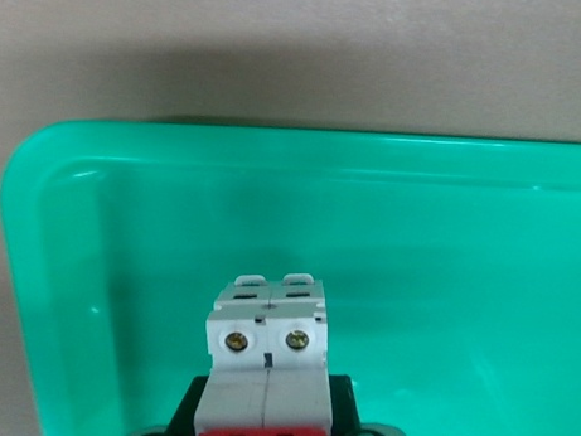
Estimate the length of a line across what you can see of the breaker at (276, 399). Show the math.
True span ≈ 3.6 cm
Endpoints: (201, 399), (330, 399)
Span in pixels = 330 - 201 = 129 px
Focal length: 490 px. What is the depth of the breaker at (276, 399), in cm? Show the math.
Distance from the camera = focal length × true span / span in pixels = 490 × 3.6 / 129 = 13.7 cm
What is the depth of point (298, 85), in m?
0.187
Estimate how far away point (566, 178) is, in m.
0.177
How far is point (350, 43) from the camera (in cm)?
18.1
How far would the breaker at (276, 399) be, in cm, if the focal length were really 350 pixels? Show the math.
Distance from the camera = focal length × true span / span in pixels = 350 × 3.6 / 129 = 9.8 cm
